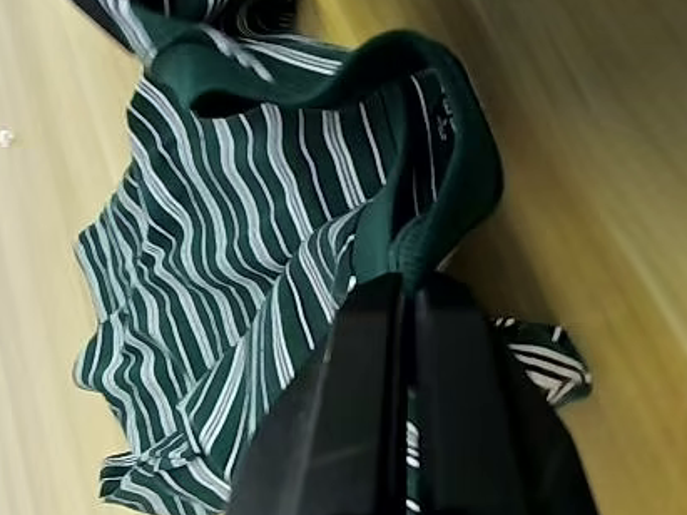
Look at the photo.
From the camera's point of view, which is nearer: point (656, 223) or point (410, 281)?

point (410, 281)

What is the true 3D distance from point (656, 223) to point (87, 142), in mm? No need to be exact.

410

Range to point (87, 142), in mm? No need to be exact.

419

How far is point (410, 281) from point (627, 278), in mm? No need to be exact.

103

